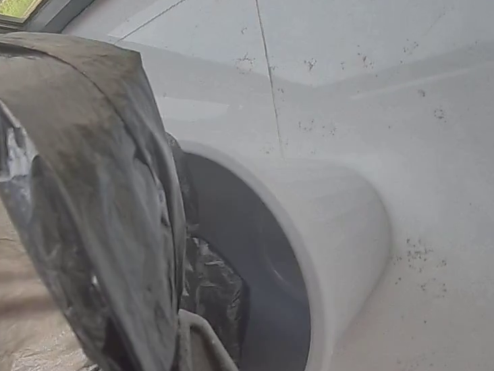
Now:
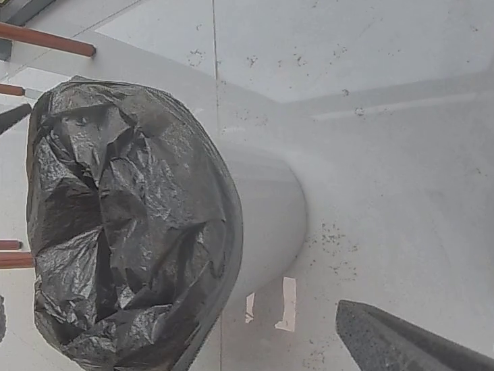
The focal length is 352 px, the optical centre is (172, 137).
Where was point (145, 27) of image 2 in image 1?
[182, 35]
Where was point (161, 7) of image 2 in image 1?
[197, 11]
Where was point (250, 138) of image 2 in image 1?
[318, 150]
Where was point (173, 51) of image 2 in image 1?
[218, 59]
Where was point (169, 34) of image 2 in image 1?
[211, 41]
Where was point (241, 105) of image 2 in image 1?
[303, 114]
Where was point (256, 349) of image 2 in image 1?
out of view
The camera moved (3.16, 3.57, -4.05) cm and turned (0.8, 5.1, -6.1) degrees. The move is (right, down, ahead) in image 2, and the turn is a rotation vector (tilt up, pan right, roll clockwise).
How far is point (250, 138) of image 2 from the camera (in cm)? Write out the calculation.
In image 1: (318, 150)
Lens distortion: too large to triangulate
Depth by eye ≈ 45.2 cm
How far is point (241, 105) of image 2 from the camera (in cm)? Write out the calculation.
In image 1: (303, 114)
Lens distortion: too large to triangulate
Depth by eye ≈ 46.7 cm
